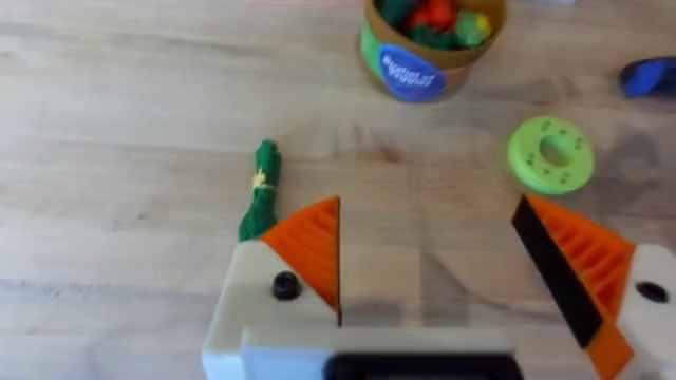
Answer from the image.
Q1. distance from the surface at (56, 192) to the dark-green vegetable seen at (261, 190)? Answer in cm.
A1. 19.0cm

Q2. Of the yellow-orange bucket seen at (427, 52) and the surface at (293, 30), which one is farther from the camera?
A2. Looks like the surface at (293, 30).

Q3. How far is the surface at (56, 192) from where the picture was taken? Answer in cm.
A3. About 35.6cm from the camera.

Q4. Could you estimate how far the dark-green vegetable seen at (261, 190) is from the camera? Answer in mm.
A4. Roughly 357mm.

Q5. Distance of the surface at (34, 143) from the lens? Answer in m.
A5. Maybe 0.369m.

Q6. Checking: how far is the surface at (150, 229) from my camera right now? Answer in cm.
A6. Roughly 35.4cm.

